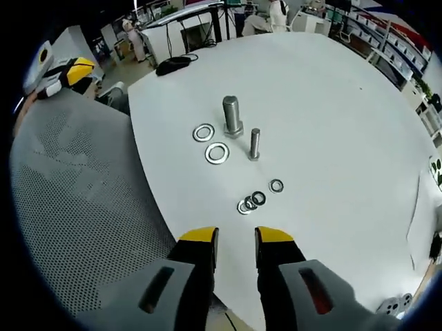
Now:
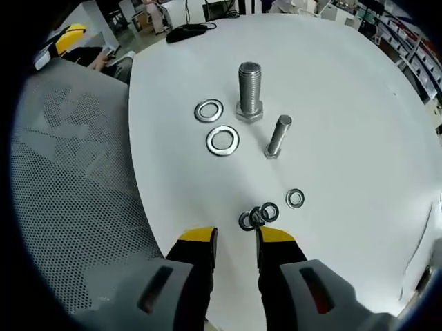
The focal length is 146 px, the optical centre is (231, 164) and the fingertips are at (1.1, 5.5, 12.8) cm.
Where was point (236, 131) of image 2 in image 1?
[226, 145]
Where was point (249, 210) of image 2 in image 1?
[243, 199]
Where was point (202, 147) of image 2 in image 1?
[202, 160]
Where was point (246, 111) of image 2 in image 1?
[232, 129]
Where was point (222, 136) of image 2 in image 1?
[216, 150]
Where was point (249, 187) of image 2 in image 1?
[241, 184]
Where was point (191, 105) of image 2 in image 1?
[188, 129]
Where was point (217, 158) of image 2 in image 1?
[214, 167]
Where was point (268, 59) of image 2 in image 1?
[244, 84]
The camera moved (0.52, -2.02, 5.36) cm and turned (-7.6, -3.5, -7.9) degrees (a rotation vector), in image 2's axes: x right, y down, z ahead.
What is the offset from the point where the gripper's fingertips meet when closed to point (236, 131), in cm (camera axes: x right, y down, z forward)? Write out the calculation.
In image 1: (226, 145)
Lens distortion: small
Corrected for the turn = (226, 145) rotated by (7.6, 3.5, 7.9) degrees = (239, 125)
Shift in y = 125 − 131 = -6 px, too small to triangulate
Estimated depth ≈ 15.6 cm
Right of the camera = (x − centre x) × depth / focal length = (236 − 231) × 15.6 / 146 = 0.5 cm
Down from the camera = (y − centre y) × depth / focal length = (131 − 164) × 15.6 / 146 = -3.5 cm
Offset = (right, down, depth) − fingertips = (0.5, -3.5, 15.6) − (1.1, 5.5, 12.8) = (-0.6, -9.0, 2.8) cm
Is that point where the fingertips would close? no
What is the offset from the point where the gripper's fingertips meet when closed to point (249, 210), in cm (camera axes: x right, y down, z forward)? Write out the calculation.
In image 1: (243, 199)
Lens distortion: small
Corrected for the turn = (243, 199) rotated by (7.6, 3.5, 7.9) degrees = (248, 181)
Shift in y = 181 − 210 = -29 px
Pixels from centre = 181 − 164 = 17 px
Depth = (focal length × move down − pixels from centre × move ahead) / shift = (146 × (-2.02) − 17 × 5.36) / (-29) = (-294.92 − 91.12) / (-29) = -386.04 / (-29) = 13.3 cm
Right of the camera ≈ 1.7 cm
Down from the camera ≈ 4.4 cm
Offset = (right, down, depth) − fingertips = (1.7, 4.4, 13.3) − (1.1, 5.5, 12.8) = (0.6, -1.1, 0.5) cm
Is that point where the fingertips would close? maybe
